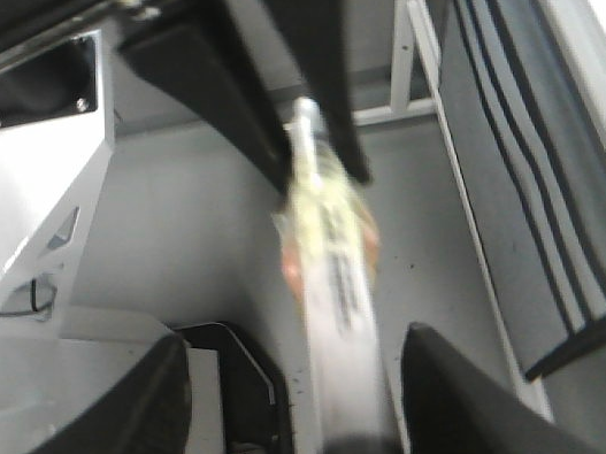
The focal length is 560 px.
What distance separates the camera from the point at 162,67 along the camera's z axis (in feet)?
0.441

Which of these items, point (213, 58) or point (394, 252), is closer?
point (213, 58)

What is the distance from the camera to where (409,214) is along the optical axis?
1150 mm

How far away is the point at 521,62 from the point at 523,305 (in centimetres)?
23.3

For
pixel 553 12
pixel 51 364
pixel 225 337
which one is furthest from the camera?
pixel 225 337

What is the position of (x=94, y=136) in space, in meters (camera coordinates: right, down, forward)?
(-0.167, -0.073, 0.452)

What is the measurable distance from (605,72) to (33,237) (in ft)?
1.331

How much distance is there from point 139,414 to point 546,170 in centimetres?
43.3

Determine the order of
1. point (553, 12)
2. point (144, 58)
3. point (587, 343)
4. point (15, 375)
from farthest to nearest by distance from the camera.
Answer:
point (15, 375) → point (587, 343) → point (553, 12) → point (144, 58)

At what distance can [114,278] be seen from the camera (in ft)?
3.912

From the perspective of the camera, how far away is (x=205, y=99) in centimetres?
14.2

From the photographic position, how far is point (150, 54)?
0.433 ft

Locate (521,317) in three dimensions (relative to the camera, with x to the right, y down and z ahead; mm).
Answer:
(218, 91, 570)

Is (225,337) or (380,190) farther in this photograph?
(380,190)

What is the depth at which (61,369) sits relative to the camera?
22.46 inches

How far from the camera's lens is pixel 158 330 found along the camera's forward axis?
931 millimetres

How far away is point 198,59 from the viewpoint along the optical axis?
0.440ft

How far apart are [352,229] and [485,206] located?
0.522m

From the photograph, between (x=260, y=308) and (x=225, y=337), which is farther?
(x=260, y=308)

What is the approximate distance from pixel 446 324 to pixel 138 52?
1.000 meters

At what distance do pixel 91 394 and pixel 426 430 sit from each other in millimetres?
581

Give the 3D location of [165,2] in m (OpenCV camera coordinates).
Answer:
(-0.031, -0.051, 0.127)

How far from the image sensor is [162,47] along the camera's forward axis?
0.131m
